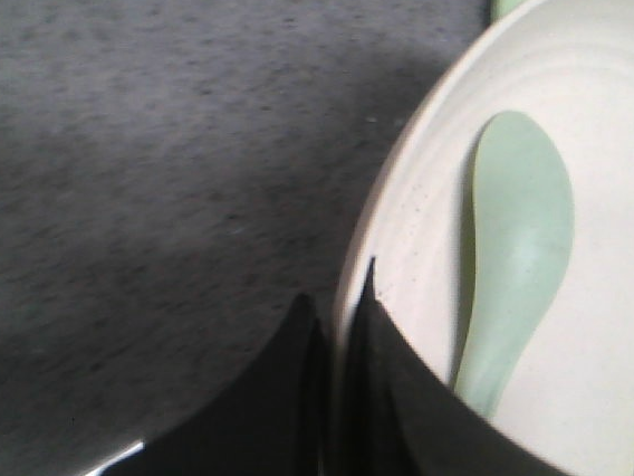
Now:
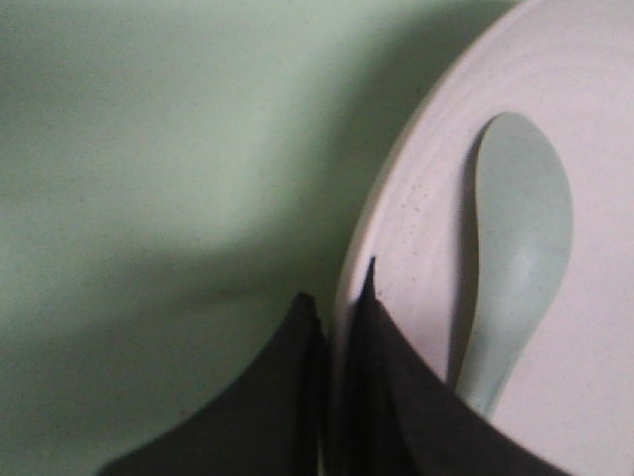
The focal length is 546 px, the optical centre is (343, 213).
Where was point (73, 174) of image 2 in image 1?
hidden
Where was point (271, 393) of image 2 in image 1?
on the gripper
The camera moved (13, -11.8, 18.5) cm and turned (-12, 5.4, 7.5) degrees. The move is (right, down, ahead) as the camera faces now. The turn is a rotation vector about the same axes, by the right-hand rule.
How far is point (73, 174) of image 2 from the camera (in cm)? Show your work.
In image 1: hidden, so can't triangulate
Depth by eye ≈ 12.5 cm
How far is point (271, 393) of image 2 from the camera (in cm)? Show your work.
In image 1: it moves with the camera, so can't triangulate
Depth by eye ≈ 8.0 cm
